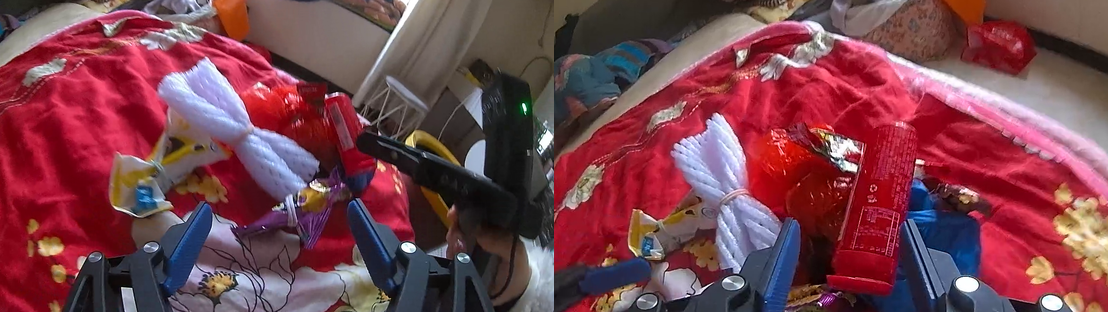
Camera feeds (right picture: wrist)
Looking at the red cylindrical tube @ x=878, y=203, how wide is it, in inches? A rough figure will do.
1

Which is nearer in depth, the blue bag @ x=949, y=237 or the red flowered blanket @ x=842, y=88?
blue bag

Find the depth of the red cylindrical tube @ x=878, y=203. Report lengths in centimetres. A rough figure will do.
14

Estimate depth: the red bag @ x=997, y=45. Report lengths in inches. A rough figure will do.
45

